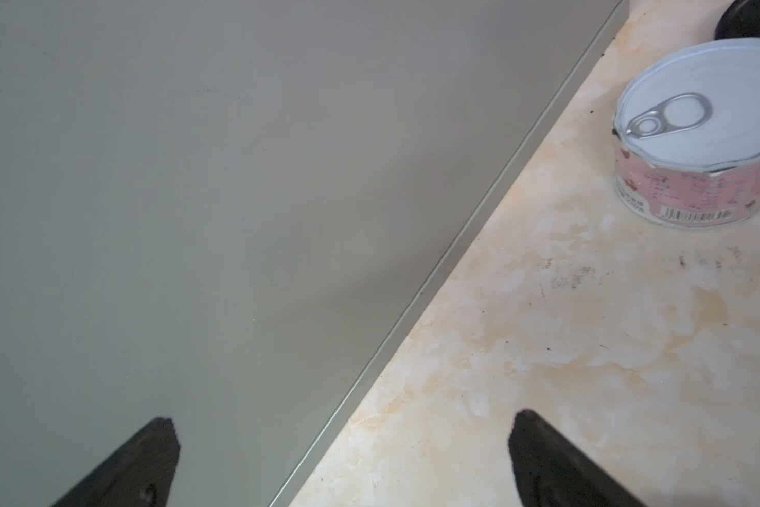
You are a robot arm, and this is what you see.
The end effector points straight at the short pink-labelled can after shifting 19cm right and 6cm up.
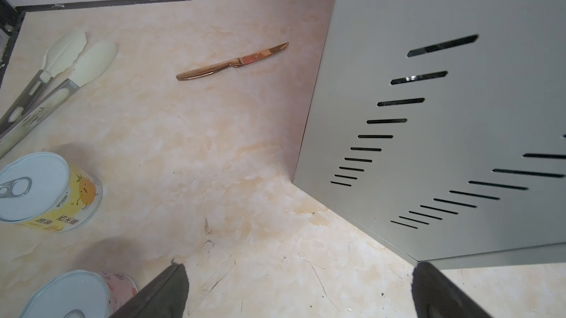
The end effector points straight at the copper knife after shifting 10cm left and 2cm up.
